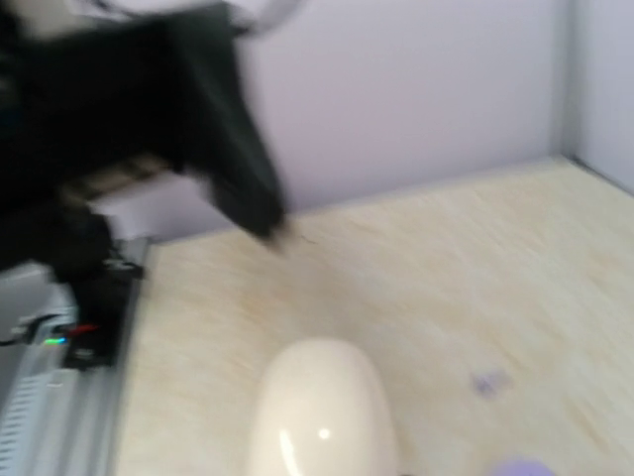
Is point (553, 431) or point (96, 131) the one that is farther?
point (553, 431)

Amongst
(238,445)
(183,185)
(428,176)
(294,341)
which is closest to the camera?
(238,445)

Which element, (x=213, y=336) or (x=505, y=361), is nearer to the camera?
(x=505, y=361)

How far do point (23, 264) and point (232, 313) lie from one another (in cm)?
41.8

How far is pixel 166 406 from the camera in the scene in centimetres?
44.6

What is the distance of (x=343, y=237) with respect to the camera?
2.270 ft

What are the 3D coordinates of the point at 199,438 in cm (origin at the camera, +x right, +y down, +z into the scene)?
(-9.5, 16.9, 40.5)

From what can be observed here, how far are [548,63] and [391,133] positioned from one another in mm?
307

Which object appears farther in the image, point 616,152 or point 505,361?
point 616,152

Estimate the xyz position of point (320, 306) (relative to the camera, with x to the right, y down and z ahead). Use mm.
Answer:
(9, 76, 555)

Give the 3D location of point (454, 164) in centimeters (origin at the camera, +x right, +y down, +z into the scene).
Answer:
(24.4, -12.7, 84.4)

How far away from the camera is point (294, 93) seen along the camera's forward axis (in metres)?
0.740

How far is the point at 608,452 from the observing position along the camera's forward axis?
325mm

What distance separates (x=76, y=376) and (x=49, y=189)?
0.411 metres

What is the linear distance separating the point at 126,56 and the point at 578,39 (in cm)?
84.5

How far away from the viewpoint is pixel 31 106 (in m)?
0.134

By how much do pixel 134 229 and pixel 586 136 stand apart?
795 mm

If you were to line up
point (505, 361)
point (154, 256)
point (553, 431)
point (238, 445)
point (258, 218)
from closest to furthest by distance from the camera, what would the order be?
point (258, 218) → point (553, 431) → point (238, 445) → point (505, 361) → point (154, 256)

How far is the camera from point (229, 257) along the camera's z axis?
69.2 cm

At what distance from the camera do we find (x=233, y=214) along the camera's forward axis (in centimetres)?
15.0

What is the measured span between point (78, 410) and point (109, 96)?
405 mm

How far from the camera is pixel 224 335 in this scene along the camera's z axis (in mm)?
532

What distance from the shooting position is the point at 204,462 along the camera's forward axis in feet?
1.254
